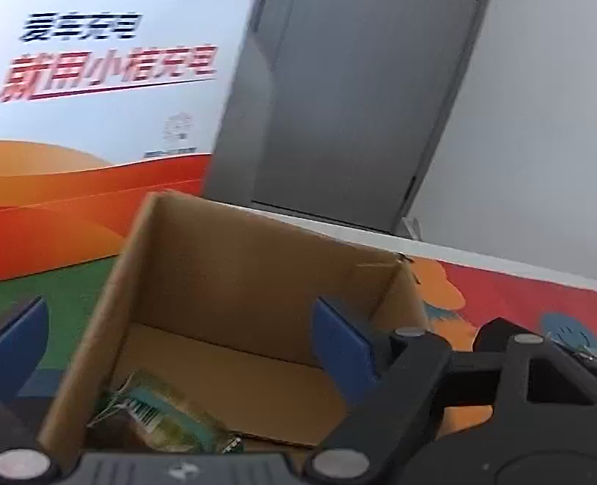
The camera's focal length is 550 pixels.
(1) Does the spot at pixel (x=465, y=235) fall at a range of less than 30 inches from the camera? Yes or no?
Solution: no
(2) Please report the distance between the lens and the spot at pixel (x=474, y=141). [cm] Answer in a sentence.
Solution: The distance from the camera to the spot at pixel (x=474, y=141) is 182.7 centimetres.
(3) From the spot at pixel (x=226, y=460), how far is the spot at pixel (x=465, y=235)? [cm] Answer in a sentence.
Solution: The distance separating the spot at pixel (x=226, y=460) and the spot at pixel (x=465, y=235) is roughly 183.3 centimetres.
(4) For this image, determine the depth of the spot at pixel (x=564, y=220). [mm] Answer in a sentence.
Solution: The camera is separated from the spot at pixel (x=564, y=220) by 1330 millimetres.
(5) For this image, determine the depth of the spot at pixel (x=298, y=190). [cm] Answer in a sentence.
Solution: The estimated depth of the spot at pixel (x=298, y=190) from the camera is 212.7 centimetres.
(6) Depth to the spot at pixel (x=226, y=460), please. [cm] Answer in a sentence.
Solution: In camera coordinates, the spot at pixel (x=226, y=460) has a depth of 6.4 centimetres.
